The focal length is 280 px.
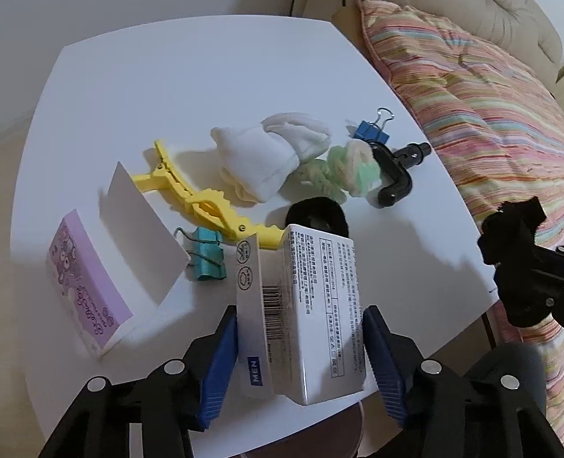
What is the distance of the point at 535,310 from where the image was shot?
106mm

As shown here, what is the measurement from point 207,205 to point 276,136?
51 mm

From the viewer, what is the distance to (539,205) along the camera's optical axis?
0.106 meters

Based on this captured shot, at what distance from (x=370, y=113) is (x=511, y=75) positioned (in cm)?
78.9

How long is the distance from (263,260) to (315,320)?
0.029 m

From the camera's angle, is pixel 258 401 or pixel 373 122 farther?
pixel 373 122

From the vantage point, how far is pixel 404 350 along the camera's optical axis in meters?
0.078

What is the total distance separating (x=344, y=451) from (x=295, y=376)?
420mm

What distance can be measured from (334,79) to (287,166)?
0.147 m

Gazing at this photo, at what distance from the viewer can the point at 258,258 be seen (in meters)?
0.098

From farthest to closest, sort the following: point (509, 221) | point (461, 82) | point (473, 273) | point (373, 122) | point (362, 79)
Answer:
point (461, 82) → point (362, 79) → point (373, 122) → point (473, 273) → point (509, 221)

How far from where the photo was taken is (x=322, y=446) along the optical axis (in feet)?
1.291

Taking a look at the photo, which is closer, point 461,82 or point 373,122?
point 373,122

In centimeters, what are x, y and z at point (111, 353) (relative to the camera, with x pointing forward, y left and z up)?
(10.8, 8.5, -5.9)

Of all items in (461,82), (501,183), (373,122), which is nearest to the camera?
(373,122)

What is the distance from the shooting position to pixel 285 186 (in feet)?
0.556

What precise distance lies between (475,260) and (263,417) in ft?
0.644

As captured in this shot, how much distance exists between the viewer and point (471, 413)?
0.052 m

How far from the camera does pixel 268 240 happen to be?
142 millimetres

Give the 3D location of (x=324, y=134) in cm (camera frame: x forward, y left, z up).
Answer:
(14.9, -2.3, 5.4)

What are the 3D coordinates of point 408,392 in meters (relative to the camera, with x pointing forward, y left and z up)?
(0.063, -0.035, -0.046)

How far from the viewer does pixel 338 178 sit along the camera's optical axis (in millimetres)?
144

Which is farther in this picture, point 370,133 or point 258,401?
point 370,133
